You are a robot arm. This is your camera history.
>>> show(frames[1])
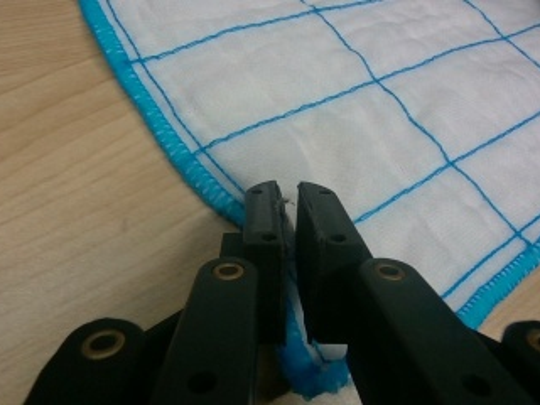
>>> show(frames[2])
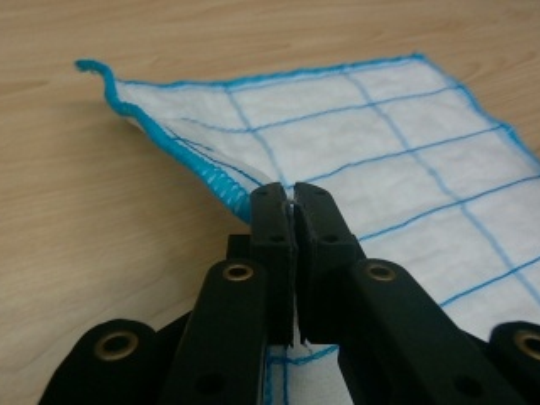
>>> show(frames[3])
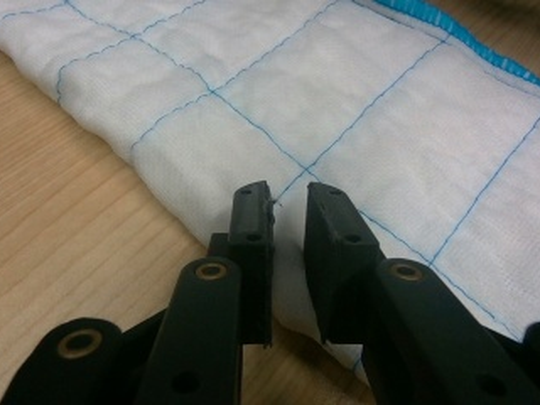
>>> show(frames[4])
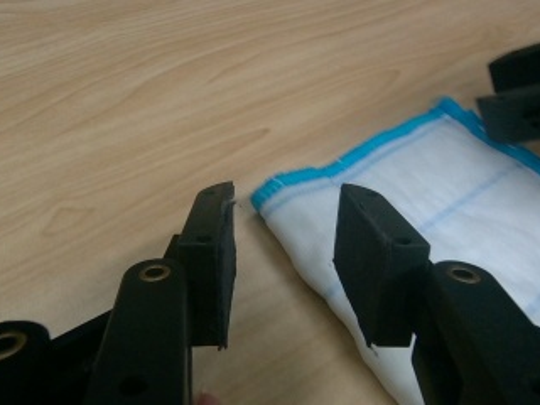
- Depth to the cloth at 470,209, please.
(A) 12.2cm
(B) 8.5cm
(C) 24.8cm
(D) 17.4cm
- (D) 17.4cm
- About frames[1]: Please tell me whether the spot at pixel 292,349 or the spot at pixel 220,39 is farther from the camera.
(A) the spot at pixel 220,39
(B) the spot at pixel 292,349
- (A) the spot at pixel 220,39
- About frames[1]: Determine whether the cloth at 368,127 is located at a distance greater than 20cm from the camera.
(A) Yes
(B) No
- (B) No
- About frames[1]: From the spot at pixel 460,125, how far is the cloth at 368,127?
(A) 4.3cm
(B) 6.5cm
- (A) 4.3cm
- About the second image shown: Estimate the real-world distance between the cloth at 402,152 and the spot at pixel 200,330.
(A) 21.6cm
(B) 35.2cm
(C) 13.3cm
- (A) 21.6cm
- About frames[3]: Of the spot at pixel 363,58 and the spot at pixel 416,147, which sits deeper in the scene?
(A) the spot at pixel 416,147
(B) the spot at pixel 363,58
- (B) the spot at pixel 363,58
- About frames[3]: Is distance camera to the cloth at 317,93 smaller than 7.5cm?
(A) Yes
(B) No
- (B) No
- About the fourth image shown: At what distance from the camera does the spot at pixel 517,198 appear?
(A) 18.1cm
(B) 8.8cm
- (A) 18.1cm
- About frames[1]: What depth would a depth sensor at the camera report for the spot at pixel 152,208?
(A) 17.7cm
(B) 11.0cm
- (B) 11.0cm
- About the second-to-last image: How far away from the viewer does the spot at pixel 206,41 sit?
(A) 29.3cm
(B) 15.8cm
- (B) 15.8cm
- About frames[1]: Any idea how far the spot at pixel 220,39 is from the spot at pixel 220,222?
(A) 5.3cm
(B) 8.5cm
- (B) 8.5cm
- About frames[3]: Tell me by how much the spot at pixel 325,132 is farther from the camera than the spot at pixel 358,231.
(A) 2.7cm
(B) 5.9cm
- (B) 5.9cm
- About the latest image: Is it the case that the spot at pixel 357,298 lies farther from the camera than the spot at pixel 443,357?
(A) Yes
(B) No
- (A) Yes
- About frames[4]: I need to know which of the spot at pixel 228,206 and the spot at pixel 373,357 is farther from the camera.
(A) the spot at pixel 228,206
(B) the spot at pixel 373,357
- (B) the spot at pixel 373,357
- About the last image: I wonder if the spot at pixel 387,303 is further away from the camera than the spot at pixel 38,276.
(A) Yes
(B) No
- (B) No
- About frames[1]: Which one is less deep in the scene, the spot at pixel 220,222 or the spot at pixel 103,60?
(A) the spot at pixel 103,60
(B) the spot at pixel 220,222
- (B) the spot at pixel 220,222
